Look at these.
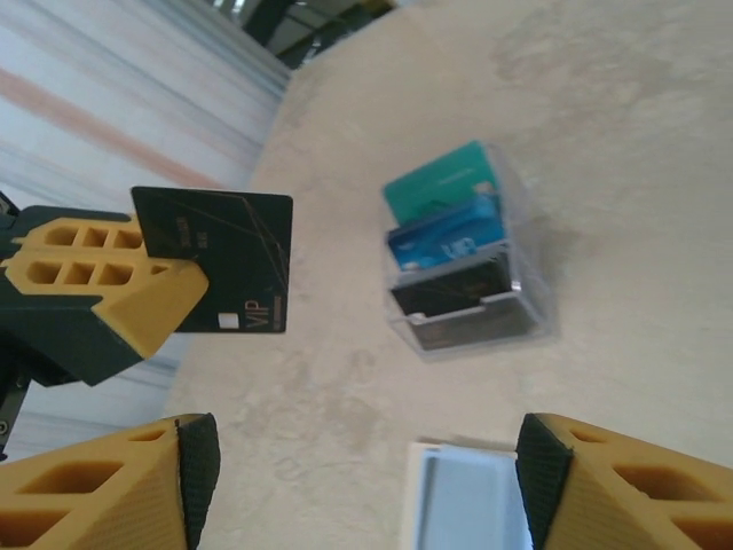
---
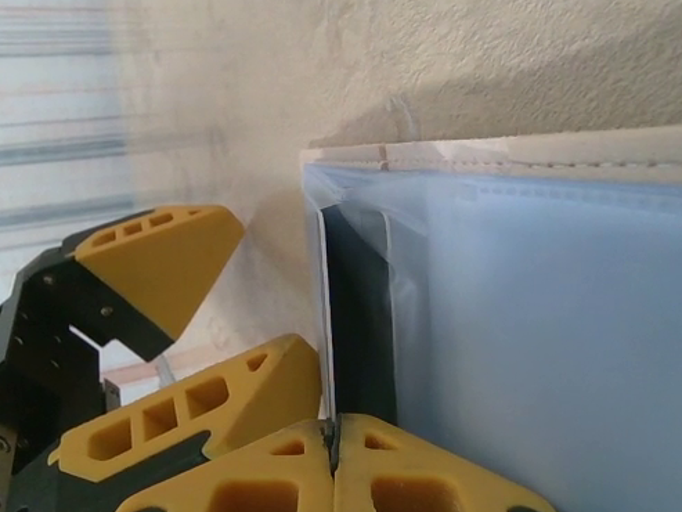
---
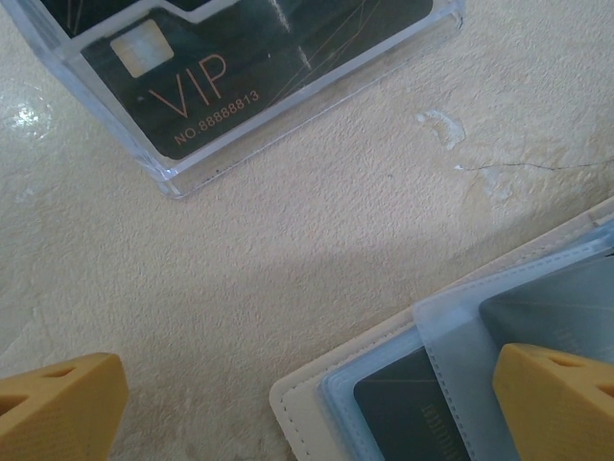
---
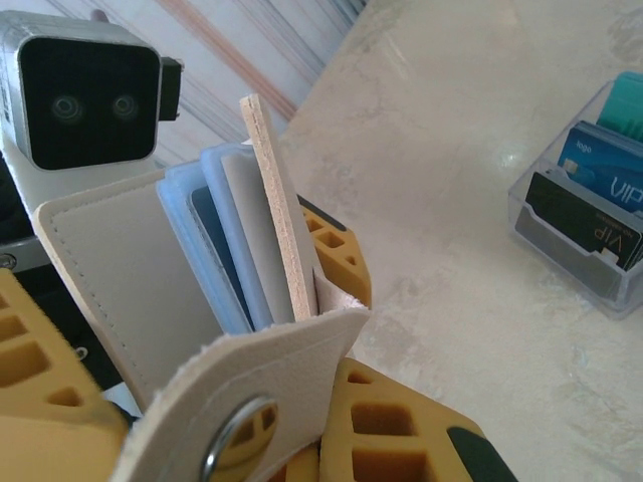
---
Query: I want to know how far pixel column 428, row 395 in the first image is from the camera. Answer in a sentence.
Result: I'd say 332 mm.
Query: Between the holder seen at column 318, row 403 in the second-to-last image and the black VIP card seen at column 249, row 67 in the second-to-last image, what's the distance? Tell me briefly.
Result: Straight line: 90 mm.
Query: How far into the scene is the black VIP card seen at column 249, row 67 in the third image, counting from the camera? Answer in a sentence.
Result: Its depth is about 91 mm.
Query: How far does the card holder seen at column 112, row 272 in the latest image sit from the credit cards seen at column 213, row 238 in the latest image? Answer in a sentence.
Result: It's about 32 mm.
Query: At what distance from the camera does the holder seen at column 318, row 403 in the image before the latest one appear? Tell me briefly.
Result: 102 mm or so.
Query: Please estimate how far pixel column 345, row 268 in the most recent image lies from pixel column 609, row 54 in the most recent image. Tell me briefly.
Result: Around 378 mm, point to point.
